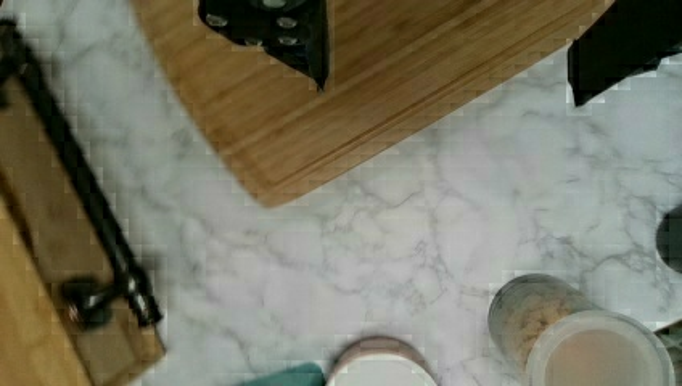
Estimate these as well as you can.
How far off is the surface at (396, 61) from whoever took this picture? [inches] Leave out the unit.
18.8
Less than 40 in from the camera: is that where the surface at (475, 45) is?
Yes
Depth reading at the surface at (320, 251)? [inches] Leave out the unit.
20.0
Distance of the surface at (271, 256) from the lens? [inches] Leave out the unit.
20.2
